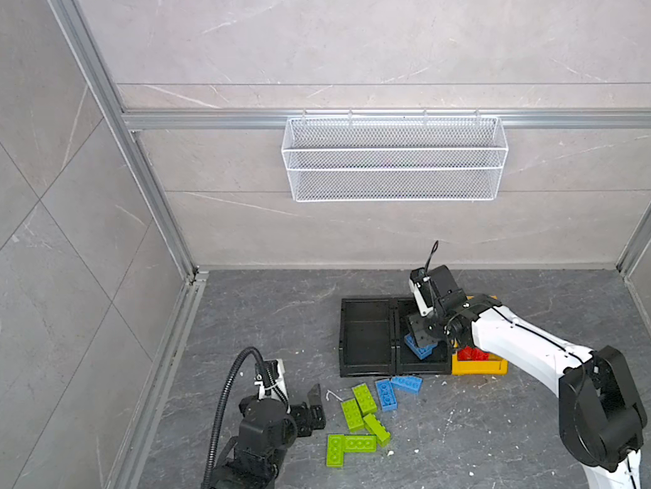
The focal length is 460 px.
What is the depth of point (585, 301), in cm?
117.1
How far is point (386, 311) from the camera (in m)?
1.148
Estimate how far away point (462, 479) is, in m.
0.878
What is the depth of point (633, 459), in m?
0.585
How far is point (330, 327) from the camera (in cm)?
110.7
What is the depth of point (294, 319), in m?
1.125
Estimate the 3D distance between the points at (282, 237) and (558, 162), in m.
0.696
